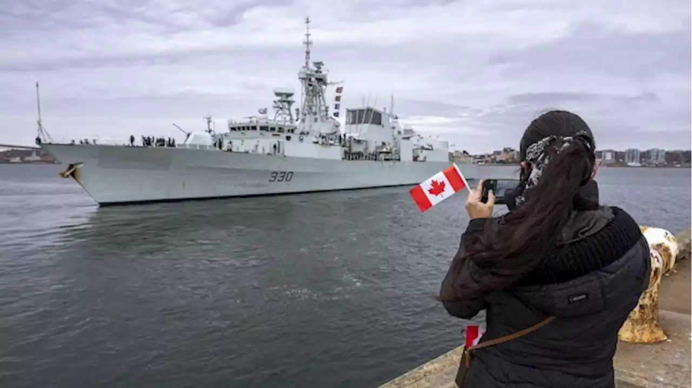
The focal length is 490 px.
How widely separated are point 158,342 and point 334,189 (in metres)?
29.9

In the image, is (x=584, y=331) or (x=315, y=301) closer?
(x=584, y=331)

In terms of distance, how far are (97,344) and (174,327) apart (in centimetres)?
111

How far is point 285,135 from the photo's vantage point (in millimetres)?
31531

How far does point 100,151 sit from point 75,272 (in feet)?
44.5

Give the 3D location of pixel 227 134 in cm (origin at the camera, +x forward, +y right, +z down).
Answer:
(3291, -795, -402)

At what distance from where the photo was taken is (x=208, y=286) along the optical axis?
33.5 feet

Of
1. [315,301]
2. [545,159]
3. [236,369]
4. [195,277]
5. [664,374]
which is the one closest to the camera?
[545,159]

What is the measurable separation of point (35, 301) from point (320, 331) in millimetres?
5730

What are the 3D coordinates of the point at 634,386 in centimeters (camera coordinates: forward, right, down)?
(306, 180, 120)

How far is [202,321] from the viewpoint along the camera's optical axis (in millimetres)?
8070

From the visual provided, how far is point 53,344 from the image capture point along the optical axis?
714cm

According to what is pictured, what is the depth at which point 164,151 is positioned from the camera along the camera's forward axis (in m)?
25.0

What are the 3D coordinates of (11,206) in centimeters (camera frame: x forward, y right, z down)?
(2803, -1917, 73)

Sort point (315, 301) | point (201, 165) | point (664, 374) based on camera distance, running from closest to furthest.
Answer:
point (664, 374)
point (315, 301)
point (201, 165)

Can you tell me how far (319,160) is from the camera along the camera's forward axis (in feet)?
110

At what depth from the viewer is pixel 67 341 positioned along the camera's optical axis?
732cm

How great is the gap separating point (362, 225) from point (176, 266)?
30.4 ft

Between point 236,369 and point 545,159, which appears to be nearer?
point 545,159

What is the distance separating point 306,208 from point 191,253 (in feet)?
39.8

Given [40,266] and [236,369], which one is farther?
[40,266]

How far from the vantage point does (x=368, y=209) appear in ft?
84.8

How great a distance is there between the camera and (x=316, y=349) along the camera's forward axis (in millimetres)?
6934
